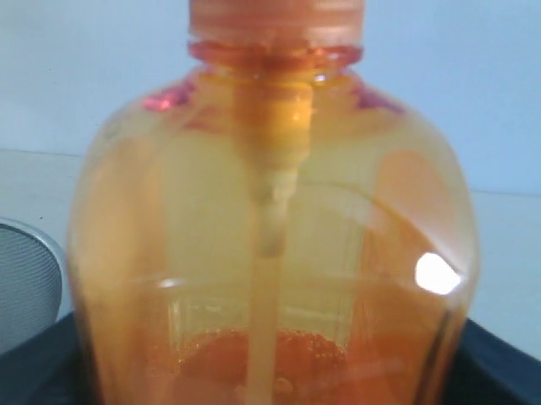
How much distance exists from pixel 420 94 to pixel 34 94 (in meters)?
0.45

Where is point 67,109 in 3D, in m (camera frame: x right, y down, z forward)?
(-0.249, -0.094, 0.518)

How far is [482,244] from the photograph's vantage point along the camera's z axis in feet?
1.31

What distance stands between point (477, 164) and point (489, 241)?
0.329 ft

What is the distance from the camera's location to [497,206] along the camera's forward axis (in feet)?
1.51

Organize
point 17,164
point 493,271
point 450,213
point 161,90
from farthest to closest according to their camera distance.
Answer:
point 17,164 > point 161,90 > point 450,213 > point 493,271

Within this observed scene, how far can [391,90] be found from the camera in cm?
43.5

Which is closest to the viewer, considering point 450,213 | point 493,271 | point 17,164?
point 493,271

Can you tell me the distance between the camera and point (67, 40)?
47.2 centimetres

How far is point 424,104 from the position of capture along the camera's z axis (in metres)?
0.44

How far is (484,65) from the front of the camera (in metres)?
0.41

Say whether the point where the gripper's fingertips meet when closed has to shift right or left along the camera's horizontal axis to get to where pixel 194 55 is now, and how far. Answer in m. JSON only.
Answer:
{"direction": "left", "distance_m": 0.081}

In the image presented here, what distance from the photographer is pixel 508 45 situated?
0.40 metres

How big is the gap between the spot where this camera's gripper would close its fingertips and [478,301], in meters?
0.28

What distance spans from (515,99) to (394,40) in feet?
0.45

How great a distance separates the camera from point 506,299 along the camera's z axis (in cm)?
33.6

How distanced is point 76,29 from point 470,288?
1.549 feet

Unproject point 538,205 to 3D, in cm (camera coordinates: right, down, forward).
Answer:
(29.6, 2.2, 46.2)

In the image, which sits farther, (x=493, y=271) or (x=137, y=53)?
(x=137, y=53)

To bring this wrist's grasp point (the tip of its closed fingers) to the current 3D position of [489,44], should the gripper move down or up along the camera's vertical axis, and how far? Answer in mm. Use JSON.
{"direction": "up", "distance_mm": 166}

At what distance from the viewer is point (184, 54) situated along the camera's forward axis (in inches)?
18.01

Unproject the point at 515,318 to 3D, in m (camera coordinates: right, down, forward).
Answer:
(0.186, 0.101, 0.317)

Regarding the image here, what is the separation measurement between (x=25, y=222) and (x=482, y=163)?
0.49 m

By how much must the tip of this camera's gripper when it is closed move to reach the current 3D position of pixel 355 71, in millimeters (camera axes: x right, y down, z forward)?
(91, -151, 316)

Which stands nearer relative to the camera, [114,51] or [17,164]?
[114,51]

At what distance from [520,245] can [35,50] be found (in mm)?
557
